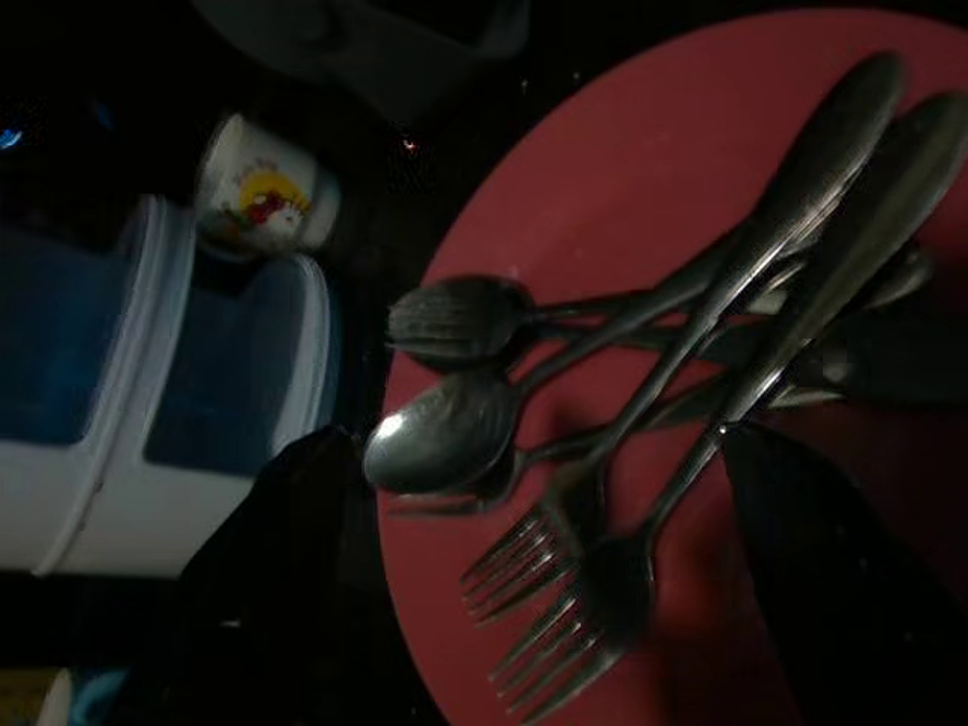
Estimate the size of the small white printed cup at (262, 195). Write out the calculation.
True span ~ 11.0 cm
Edges: (200, 164), (331, 229)
Span in the image = sqrt((331 - 200)**2 + (229 - 164)**2) = 146 px
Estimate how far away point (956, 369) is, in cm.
11.6
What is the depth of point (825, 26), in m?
0.151
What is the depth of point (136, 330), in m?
0.307
